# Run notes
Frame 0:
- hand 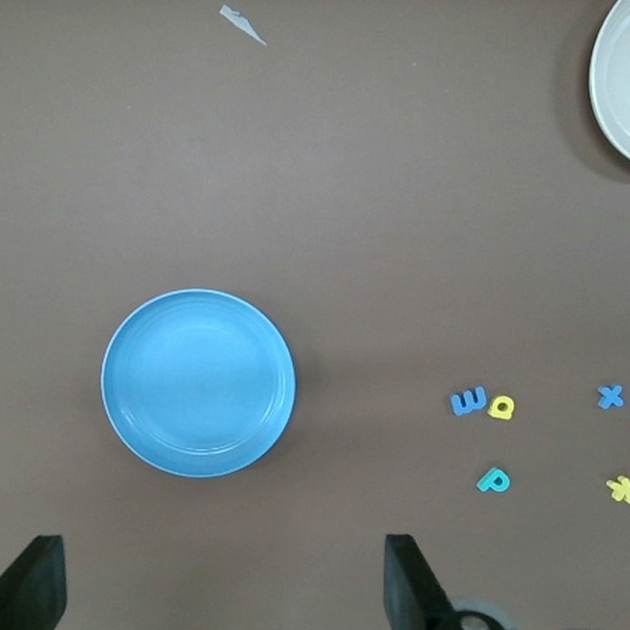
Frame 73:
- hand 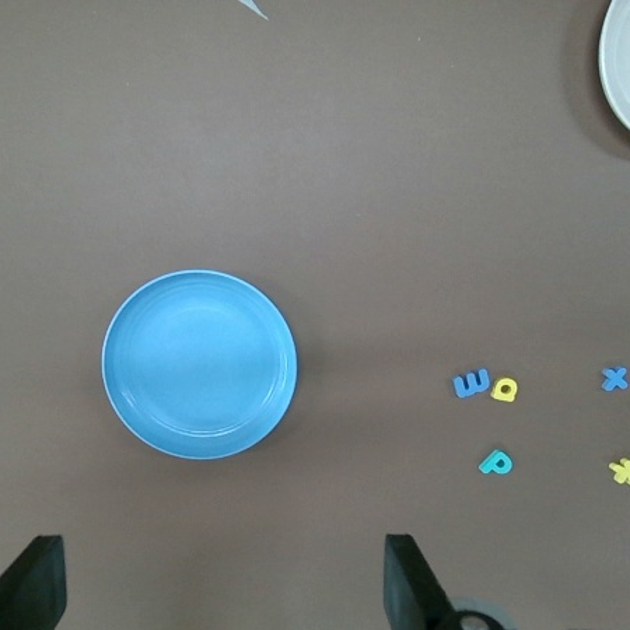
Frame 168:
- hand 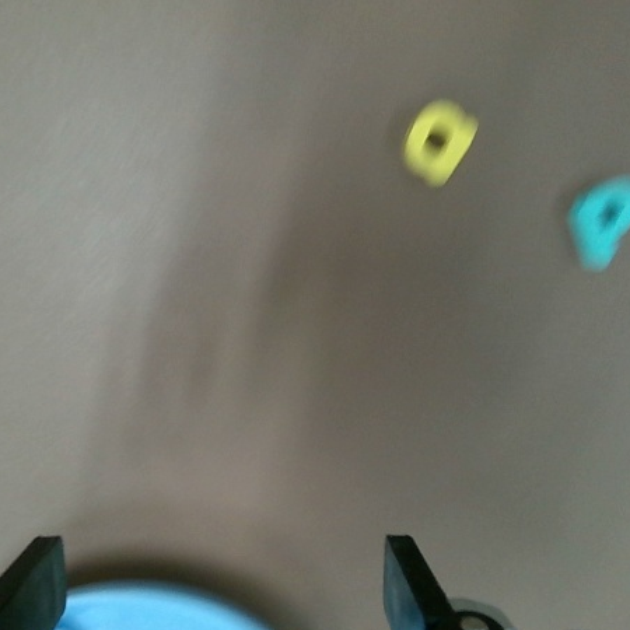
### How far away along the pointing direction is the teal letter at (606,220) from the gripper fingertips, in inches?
3.4

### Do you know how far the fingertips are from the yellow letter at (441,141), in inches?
7.1

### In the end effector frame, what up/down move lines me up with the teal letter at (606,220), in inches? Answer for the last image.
up by 4.3

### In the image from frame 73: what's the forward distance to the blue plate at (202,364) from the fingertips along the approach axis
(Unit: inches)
16.1

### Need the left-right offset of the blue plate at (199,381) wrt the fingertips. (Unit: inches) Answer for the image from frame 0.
left by 2.2

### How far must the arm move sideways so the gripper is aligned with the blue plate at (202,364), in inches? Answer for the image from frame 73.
left by 2.0

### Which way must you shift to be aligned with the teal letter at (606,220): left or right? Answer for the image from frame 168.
right

